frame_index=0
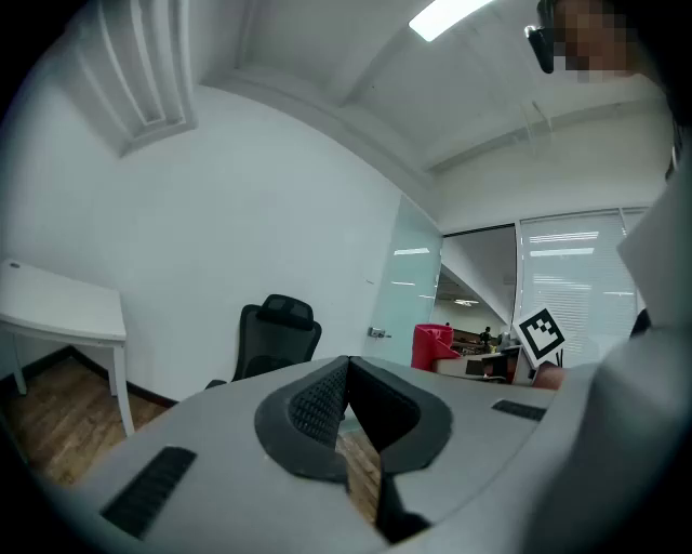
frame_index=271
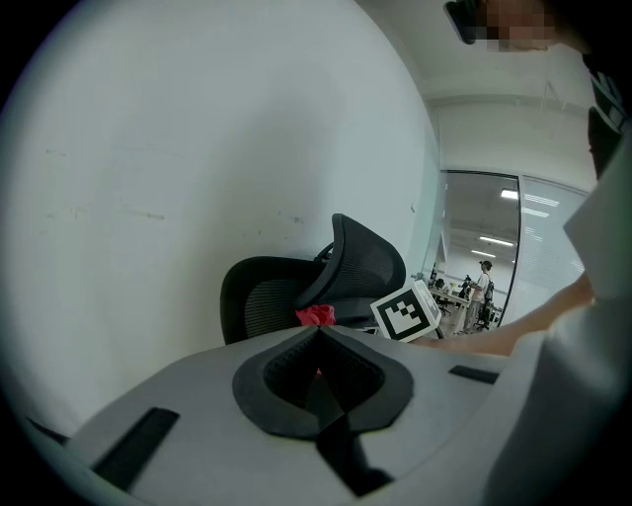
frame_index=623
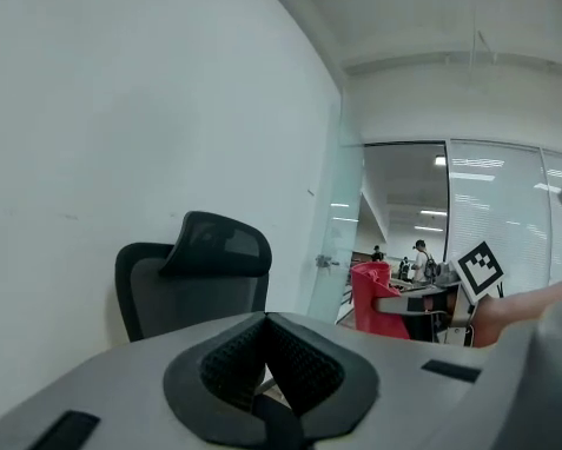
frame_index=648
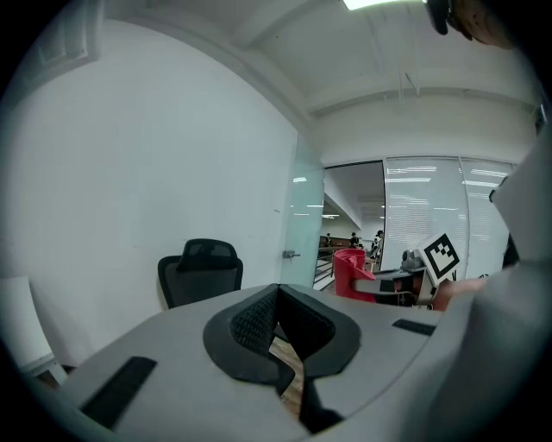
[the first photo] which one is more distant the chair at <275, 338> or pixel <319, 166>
pixel <319, 166>
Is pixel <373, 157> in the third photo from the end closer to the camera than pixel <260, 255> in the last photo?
Yes
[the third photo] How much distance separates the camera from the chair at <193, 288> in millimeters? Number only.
449
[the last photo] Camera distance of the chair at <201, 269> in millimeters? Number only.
655
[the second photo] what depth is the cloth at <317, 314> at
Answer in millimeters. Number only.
245
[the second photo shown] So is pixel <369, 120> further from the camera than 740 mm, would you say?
No
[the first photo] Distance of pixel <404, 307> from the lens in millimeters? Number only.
1606
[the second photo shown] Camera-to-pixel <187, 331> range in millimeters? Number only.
217
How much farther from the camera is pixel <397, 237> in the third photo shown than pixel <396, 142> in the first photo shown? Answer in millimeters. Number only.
4744
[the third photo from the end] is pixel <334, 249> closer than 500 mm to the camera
Yes
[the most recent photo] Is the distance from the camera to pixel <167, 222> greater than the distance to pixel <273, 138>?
No
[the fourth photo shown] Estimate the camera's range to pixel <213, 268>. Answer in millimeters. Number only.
707
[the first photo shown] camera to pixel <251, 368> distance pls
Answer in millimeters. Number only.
851
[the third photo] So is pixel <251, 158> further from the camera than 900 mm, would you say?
No
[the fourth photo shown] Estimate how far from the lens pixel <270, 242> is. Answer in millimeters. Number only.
1229
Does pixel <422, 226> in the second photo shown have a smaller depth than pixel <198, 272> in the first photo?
No
